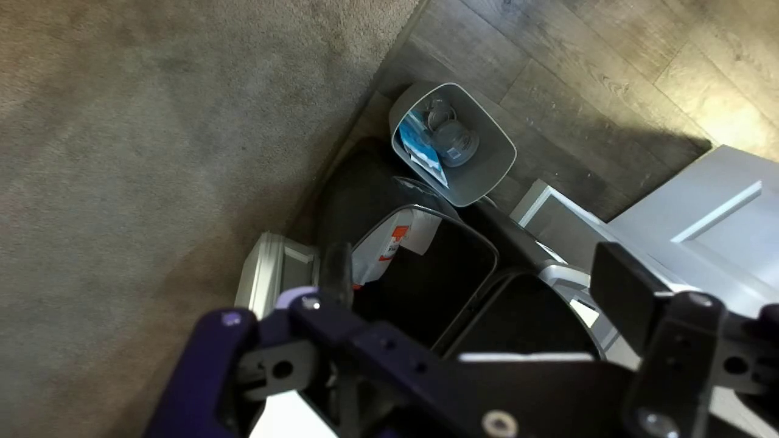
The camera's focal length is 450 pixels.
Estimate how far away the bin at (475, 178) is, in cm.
106.5
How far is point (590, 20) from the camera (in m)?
1.234
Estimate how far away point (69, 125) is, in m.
1.094
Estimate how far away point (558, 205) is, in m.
1.315
